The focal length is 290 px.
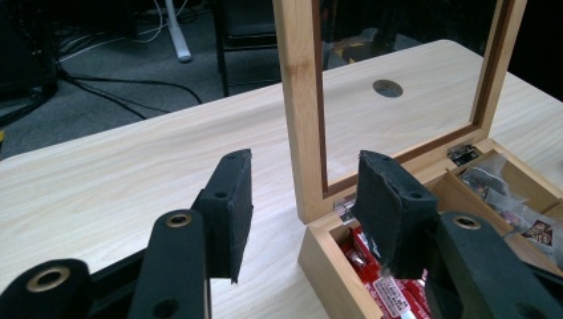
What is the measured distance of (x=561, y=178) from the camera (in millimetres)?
369

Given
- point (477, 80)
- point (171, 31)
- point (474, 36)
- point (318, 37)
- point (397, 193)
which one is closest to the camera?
point (397, 193)

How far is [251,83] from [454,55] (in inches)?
51.78

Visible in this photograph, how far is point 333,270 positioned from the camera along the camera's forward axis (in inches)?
8.12

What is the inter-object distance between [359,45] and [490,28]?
5.81 inches

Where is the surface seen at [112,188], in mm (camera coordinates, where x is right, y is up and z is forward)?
(-190, -32, 323)

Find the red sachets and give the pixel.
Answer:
(391, 285)

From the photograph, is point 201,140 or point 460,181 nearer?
point 460,181

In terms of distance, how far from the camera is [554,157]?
0.393 m

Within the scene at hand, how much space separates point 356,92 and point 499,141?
332 millimetres

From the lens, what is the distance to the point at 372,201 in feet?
0.306

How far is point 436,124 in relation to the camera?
0.267m

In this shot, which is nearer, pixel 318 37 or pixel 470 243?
pixel 470 243

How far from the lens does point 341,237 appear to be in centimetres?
24.0

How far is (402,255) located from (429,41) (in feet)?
0.658

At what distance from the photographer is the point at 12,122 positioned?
4.012 feet

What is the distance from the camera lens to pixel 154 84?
4.765 feet

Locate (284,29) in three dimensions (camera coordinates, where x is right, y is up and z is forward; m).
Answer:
(0.002, 0.071, 0.157)
